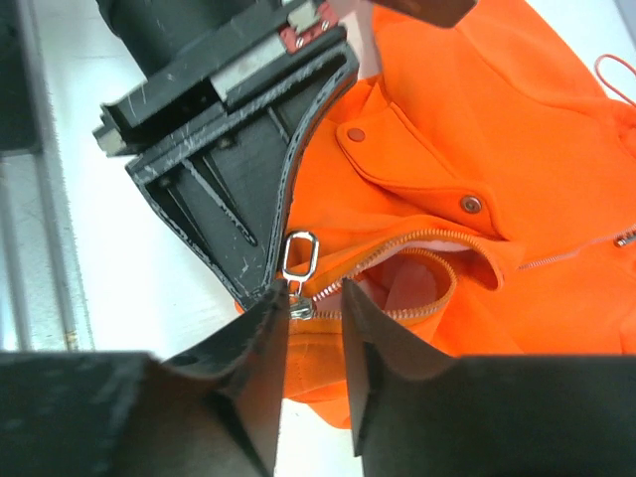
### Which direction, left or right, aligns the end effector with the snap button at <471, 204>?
right

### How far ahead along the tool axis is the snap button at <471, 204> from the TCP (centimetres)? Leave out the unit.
10.0

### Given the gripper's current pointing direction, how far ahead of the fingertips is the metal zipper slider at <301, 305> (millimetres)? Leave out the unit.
10

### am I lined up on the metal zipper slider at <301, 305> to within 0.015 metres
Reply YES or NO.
NO.

